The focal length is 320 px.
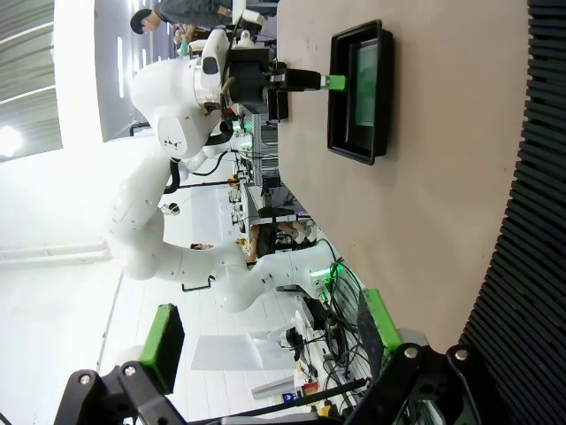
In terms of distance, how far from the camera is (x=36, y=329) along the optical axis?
282.1 cm

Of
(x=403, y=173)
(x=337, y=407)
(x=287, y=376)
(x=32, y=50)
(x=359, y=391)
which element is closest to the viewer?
(x=403, y=173)

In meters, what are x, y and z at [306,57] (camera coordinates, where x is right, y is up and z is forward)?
(0.053, 0.377, 0.684)

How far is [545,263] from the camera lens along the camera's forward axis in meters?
0.180

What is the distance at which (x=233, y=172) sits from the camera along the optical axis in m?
3.113

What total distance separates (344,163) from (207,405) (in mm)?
2405

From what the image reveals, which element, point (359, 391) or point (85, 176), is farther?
point (85, 176)

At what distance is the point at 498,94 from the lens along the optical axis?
22.3 cm

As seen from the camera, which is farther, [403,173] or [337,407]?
[337,407]

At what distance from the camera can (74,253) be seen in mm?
3976

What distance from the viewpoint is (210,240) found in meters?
2.691

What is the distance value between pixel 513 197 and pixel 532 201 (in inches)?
0.80

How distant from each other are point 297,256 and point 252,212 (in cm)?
175.8

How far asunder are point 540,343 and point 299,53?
77.0 cm

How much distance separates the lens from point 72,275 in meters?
3.764

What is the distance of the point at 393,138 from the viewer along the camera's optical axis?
1.324 feet

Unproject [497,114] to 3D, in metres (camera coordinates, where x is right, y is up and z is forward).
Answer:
(0.190, 0.093, 0.230)

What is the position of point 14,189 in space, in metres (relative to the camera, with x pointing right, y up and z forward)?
(-3.738, 0.424, 3.320)

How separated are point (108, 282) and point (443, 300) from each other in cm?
429.6

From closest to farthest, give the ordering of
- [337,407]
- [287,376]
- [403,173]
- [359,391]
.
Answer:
[403,173]
[359,391]
[337,407]
[287,376]

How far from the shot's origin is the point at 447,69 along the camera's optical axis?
0.921 feet

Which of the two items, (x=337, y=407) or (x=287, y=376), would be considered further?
(x=287, y=376)

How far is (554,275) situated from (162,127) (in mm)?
525
